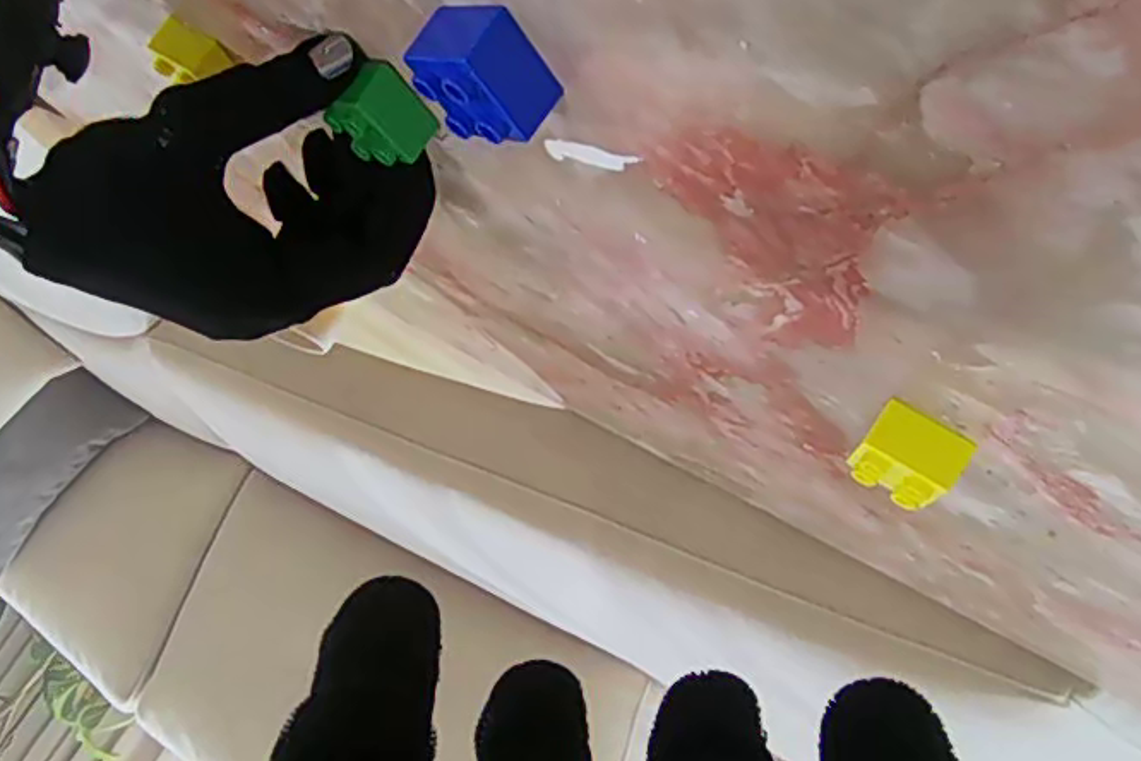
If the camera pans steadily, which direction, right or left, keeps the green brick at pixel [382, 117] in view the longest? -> left
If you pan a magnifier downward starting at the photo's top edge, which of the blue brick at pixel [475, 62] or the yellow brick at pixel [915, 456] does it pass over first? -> the blue brick
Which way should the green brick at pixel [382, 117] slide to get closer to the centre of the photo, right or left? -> right
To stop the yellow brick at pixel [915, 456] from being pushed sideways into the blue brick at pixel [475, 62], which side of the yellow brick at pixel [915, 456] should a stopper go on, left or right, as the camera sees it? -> left
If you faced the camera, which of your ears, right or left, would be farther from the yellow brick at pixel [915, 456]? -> right
